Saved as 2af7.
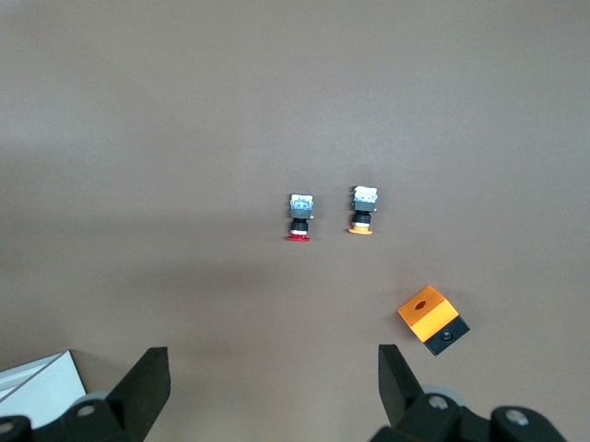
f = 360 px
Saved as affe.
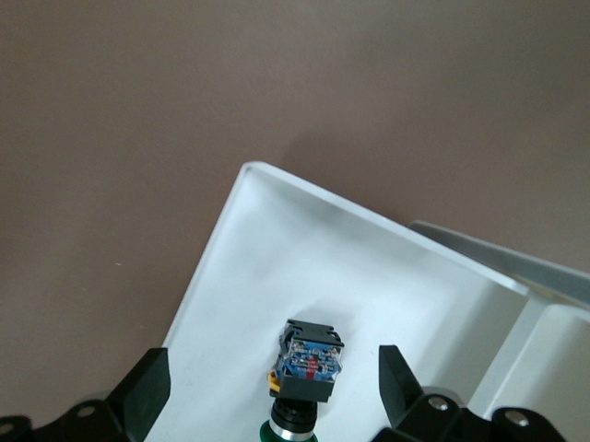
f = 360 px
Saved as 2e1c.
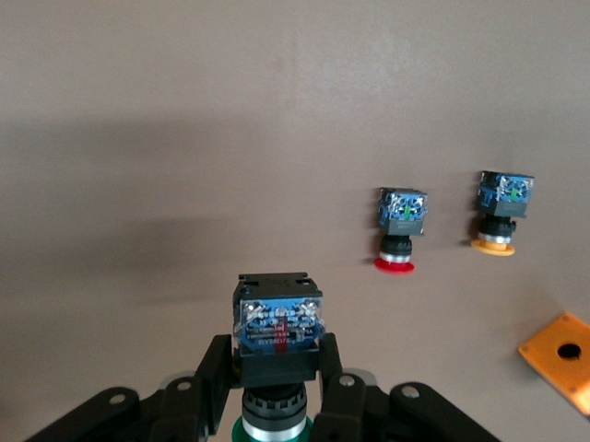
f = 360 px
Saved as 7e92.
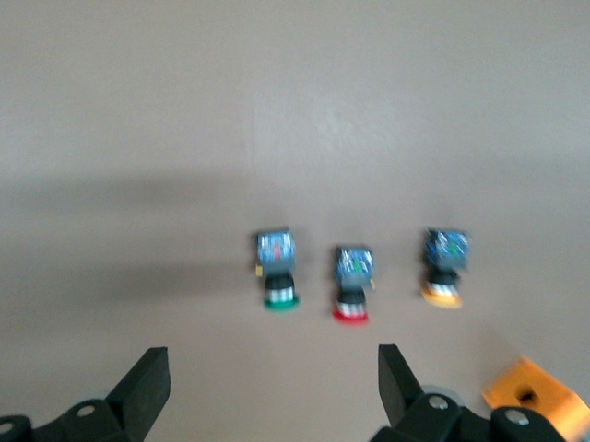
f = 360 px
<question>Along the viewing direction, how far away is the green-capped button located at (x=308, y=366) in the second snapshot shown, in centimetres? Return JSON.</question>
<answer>{"result_cm": 22.5}</answer>
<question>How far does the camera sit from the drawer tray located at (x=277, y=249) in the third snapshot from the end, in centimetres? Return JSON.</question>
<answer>{"result_cm": 23.5}</answer>
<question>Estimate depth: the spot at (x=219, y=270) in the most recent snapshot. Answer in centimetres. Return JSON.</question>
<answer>{"result_cm": 36.2}</answer>
